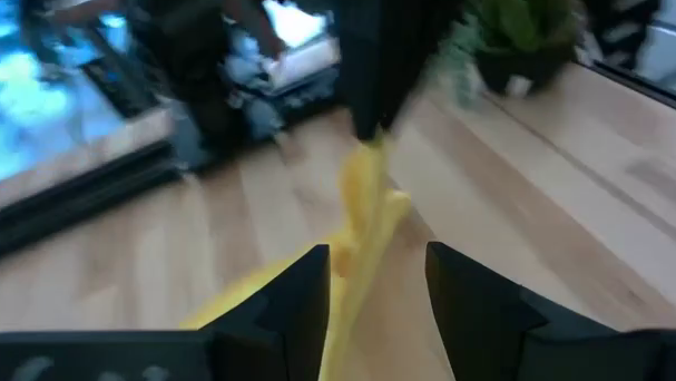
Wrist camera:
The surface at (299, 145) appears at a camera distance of 15.4 in.
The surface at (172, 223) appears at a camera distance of 14.2 in.
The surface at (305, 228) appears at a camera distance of 12.2 in.
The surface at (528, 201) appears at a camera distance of 10.6 in.
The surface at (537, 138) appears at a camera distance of 12.1 in.
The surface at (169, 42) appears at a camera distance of 11.9 in.
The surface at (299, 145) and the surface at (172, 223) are 5.9 in apart.
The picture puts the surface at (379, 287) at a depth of 10.0 in.
